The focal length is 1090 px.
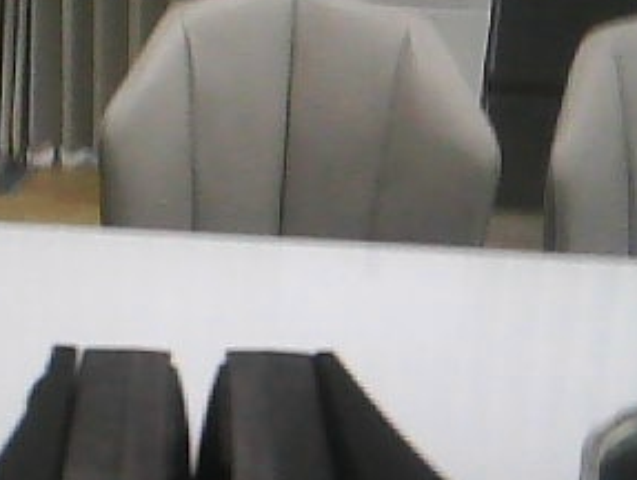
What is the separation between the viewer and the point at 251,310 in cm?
76.7

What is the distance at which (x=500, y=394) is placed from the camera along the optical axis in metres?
0.672

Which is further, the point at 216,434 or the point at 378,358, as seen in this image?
the point at 378,358

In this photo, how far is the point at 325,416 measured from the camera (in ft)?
0.327

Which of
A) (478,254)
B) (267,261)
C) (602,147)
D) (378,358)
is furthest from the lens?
(602,147)

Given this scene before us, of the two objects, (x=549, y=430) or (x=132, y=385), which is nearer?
(x=132, y=385)

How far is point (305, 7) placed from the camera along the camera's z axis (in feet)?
4.509

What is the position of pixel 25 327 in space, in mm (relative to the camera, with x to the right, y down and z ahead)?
(-191, 58, 701)

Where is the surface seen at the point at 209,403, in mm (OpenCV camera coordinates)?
(-10, 15, 104)

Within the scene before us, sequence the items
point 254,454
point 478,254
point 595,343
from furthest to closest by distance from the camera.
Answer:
1. point 478,254
2. point 595,343
3. point 254,454

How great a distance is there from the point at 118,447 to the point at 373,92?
125.9 centimetres

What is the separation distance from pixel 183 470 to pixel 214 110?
1.241m

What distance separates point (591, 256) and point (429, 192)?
19.5 centimetres

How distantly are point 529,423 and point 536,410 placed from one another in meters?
0.019

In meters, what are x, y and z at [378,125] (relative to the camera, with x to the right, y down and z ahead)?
(0.073, -0.139, 1.332)

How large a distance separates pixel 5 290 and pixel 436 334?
0.302 meters

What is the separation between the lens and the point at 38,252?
0.842m

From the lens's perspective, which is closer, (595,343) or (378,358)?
(378,358)

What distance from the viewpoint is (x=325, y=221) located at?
136.0 cm

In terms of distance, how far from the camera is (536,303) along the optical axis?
82.9 centimetres

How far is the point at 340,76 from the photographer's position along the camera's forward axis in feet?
4.410

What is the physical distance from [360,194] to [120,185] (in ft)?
0.975

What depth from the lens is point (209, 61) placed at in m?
1.315
